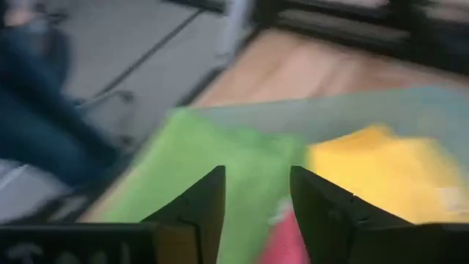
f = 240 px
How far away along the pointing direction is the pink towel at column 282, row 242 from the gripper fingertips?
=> About 0.058 meters, forward only.
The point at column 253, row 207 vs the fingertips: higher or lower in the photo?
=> In the photo, the point at column 253, row 207 appears lower than the fingertips.
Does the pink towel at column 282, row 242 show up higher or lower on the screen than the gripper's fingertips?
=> The pink towel at column 282, row 242 is lower in the frame.
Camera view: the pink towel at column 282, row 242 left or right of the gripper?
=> I'm going with right.
